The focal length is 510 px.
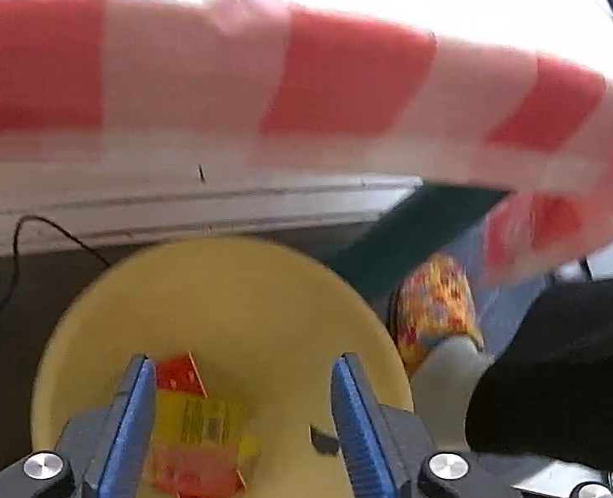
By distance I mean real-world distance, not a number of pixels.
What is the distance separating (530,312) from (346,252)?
19.1 cm

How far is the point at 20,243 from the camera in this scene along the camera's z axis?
0.483 m

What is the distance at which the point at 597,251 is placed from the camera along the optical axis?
333mm

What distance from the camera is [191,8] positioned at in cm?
12.8

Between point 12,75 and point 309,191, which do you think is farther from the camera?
point 309,191

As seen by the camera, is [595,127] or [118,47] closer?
[118,47]

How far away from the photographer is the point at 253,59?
0.479ft

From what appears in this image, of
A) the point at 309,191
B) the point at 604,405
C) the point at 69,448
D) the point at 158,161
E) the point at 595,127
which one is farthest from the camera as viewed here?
the point at 309,191

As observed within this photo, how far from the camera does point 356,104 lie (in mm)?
177

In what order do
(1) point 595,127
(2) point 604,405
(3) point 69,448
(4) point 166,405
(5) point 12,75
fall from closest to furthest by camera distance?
(3) point 69,448, (5) point 12,75, (1) point 595,127, (2) point 604,405, (4) point 166,405

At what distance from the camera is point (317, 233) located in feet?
2.073

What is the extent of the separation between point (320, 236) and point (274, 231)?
0.194 ft

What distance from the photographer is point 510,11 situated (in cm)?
19.5

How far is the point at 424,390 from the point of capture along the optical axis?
0.501 meters

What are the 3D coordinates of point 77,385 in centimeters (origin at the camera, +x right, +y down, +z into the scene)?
(-12.8, 7.8, 26.3)

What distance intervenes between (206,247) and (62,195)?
1.054ft

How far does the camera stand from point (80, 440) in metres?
0.085

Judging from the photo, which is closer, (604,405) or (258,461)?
(604,405)

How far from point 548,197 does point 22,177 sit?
0.526 metres

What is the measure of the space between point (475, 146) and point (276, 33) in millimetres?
117

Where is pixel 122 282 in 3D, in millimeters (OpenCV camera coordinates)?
(-101, 19, 271)

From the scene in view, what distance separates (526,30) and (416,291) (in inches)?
16.45

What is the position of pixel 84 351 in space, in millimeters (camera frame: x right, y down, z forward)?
(-122, 58, 263)
